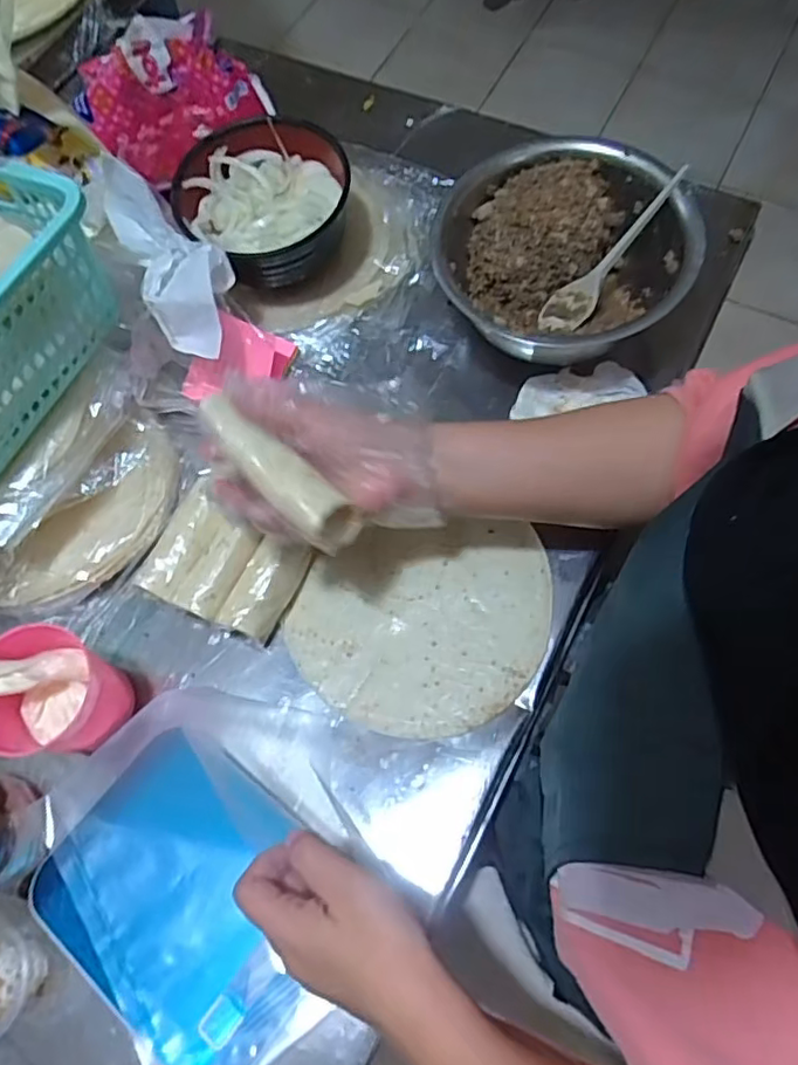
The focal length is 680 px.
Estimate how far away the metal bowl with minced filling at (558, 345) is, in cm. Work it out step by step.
Edges: (431, 251), (705, 251)
Real span: about 21.5 cm
Span in pixels = 705 - 431 = 274 px
Distance = focal length * real span / span in pixels = 680 * 21.5 / 274 = 53.4 cm
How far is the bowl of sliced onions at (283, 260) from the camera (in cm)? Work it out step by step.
Edges: (170, 201), (347, 201)
Real span: about 14.9 cm
Span in pixels = 347 - 170 = 177 px
Distance = focal length * real span / span in pixels = 680 * 14.9 / 177 = 57.2 cm
